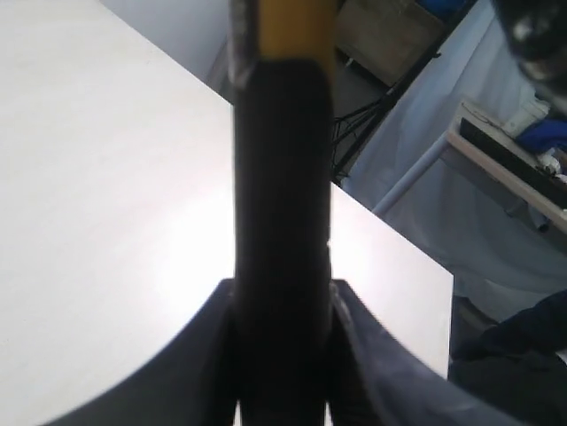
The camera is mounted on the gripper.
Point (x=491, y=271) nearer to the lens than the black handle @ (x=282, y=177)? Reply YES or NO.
NO

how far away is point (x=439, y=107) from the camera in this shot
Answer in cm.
Approx. 174.1 cm

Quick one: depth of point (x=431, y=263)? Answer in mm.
Approx. 631 mm

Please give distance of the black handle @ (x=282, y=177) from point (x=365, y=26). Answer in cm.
Approx. 342.2 cm

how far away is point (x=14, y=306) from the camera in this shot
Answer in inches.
Approx. 11.6 in

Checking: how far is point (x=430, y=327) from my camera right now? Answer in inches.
Approx. 20.5 in

